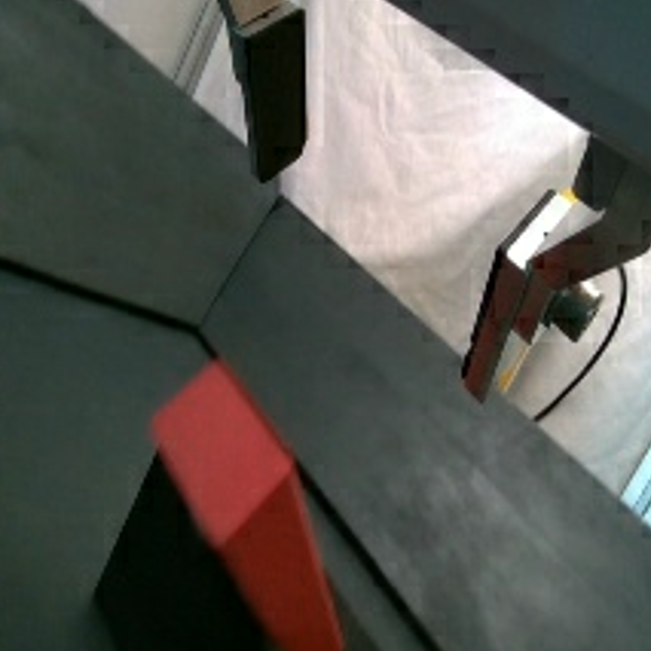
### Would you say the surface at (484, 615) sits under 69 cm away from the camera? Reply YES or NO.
YES

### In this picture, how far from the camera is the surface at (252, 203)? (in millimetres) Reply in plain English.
From the viewpoint of this photo, the surface at (252, 203) is 638 mm away.

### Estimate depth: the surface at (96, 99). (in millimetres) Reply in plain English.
Measured from the camera, the surface at (96, 99) is 457 mm away.

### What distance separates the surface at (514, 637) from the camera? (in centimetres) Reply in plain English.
Seen from the camera, the surface at (514, 637) lies at a depth of 34.9 cm.

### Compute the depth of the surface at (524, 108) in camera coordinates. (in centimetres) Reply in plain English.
Along the camera's viewing axis, the surface at (524, 108) is 62.1 cm out.

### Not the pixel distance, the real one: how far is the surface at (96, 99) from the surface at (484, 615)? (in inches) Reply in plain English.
The estimated distance from the surface at (484, 615) to the surface at (96, 99) is 18.9 in.

